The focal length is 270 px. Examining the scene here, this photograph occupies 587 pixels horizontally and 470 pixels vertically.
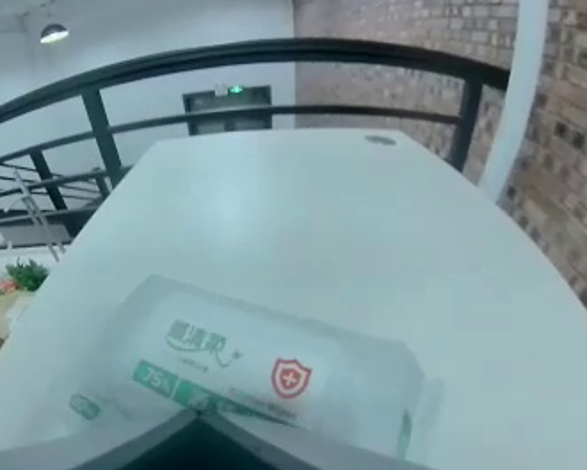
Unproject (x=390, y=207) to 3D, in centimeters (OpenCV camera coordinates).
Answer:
(12.6, -3.6, 36.6)

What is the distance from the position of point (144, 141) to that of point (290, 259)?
6420mm

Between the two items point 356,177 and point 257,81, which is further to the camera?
point 257,81

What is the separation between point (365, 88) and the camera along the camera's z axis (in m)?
2.442

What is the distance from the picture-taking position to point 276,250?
0.275 metres

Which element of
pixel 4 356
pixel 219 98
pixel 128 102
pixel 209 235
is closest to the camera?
pixel 4 356

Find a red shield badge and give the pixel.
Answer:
(292, 380)

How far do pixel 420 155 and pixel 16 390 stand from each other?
0.689 meters

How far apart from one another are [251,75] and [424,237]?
21.049 feet

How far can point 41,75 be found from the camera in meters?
3.657

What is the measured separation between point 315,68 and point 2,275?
4.608m

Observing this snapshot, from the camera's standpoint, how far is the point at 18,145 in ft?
11.685

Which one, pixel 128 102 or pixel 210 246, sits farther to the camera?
pixel 128 102

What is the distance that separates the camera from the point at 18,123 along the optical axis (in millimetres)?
3399

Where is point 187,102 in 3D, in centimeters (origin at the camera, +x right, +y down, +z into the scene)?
(-228.4, -321.4, 580.0)

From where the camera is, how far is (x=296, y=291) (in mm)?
230

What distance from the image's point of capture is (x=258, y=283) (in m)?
0.233

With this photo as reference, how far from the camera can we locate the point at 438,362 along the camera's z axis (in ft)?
0.621
